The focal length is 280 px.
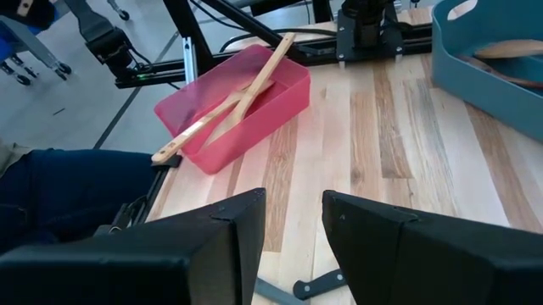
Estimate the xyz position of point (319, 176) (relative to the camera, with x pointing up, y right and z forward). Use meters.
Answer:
(-0.036, 0.072, 0.414)

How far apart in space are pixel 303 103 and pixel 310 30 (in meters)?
0.274

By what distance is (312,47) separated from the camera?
0.614 m

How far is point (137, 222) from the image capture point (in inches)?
17.47

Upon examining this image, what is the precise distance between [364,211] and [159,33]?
3.585 meters

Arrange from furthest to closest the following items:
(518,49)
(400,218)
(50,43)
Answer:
(50,43)
(518,49)
(400,218)

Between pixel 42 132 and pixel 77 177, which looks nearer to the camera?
pixel 77 177

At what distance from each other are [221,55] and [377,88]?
0.380 m

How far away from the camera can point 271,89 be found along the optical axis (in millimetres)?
568

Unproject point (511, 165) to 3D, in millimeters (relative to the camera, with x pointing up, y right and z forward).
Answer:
(-16, 310, 351)

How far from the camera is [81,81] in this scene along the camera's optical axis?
2.790m

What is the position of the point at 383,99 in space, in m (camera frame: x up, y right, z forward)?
(0.094, 0.197, 0.480)

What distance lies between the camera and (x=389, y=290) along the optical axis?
2.63 inches

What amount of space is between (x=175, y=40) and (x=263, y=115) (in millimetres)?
2881

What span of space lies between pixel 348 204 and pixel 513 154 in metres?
0.405

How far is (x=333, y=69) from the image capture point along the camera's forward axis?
0.568 metres

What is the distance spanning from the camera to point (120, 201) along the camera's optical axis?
610 millimetres

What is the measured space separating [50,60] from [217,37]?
73.60 inches

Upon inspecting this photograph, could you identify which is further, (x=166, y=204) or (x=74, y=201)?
(x=74, y=201)

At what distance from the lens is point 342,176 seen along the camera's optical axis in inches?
15.91

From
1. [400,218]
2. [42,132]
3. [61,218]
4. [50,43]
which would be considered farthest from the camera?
[50,43]

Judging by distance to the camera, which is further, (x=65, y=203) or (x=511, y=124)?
(x=65, y=203)

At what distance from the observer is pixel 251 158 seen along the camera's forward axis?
0.471 metres
